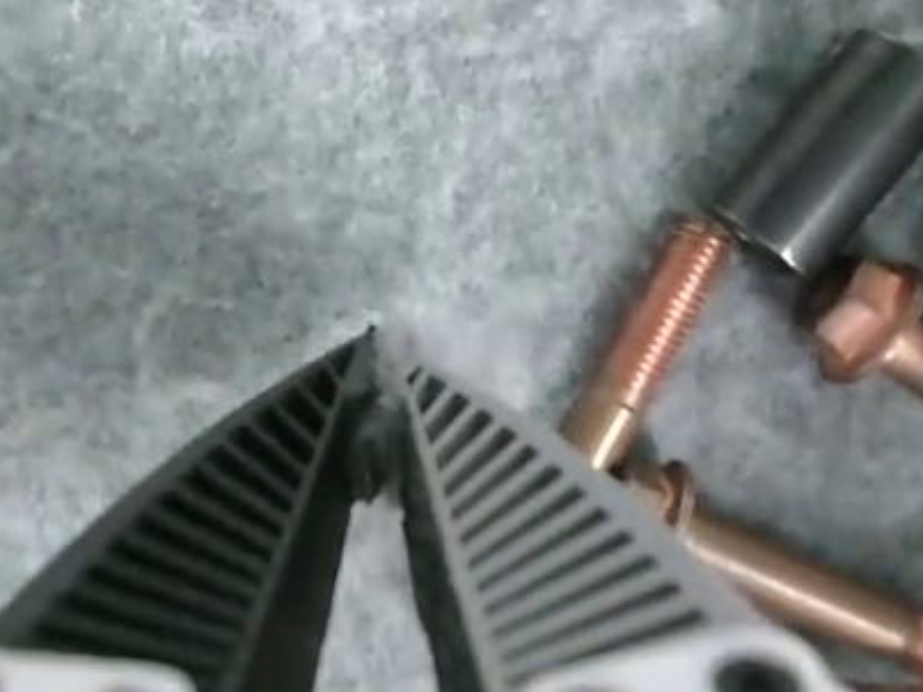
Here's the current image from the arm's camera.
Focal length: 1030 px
Putting the bolt near (647, 340) and the sleeve near (839, 147) in a lunchbox without changing their sideways order in the image, on which side does the sleeve near (839, 147) end up: left or right?
right
Which way should the bolt near (647, 340) slide to get closer to the centre of the photo, right or left?
left
Would a gripper starting at the left edge of the image have less or more risk of hitting the sleeve near (839, 147) than one at the right edge?
less
